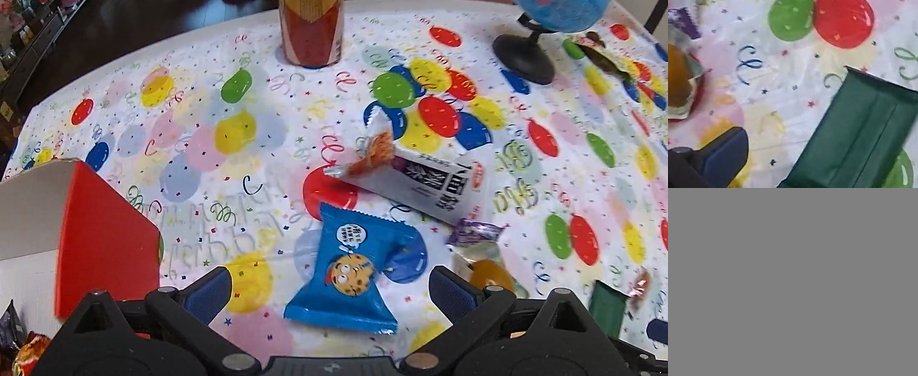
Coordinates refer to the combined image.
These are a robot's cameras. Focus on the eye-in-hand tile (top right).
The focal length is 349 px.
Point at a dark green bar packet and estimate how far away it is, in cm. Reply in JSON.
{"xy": [857, 144], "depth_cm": 18.6}
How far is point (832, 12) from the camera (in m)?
0.237
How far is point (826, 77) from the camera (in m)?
0.216
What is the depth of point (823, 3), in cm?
24.2
